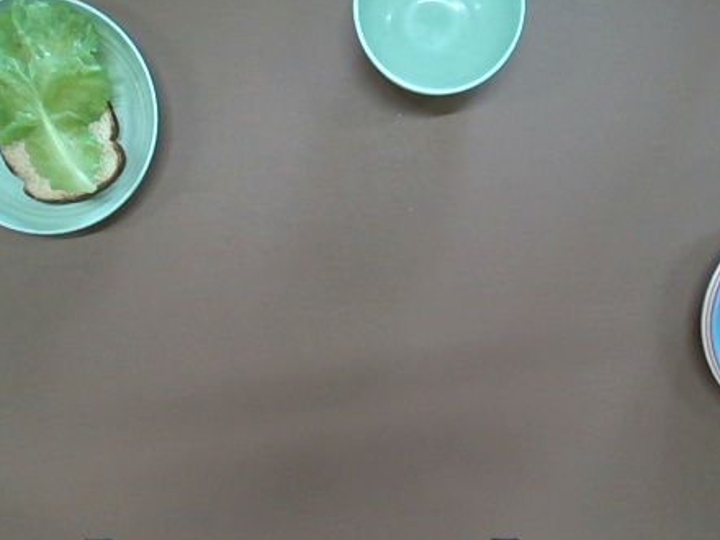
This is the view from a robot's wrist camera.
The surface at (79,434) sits 57.4 centimeters from the camera.
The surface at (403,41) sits 55.3 centimeters from the camera.
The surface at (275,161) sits 56.6 centimeters from the camera.
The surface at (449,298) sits 57.4 centimeters from the camera.
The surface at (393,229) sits 57.0 centimeters from the camera.
